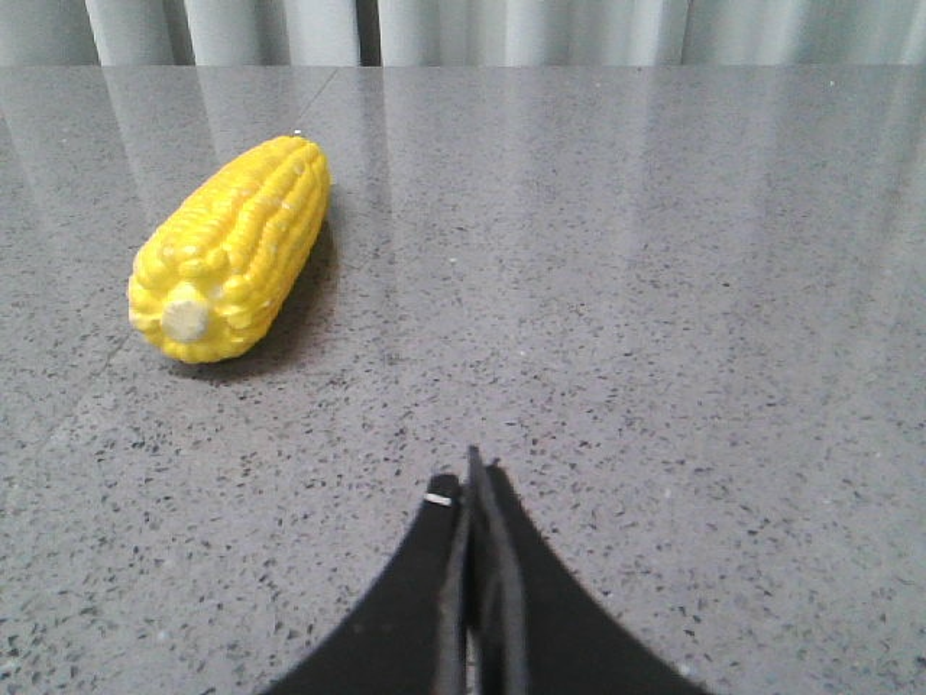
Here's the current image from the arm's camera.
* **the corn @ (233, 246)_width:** 5.2 cm
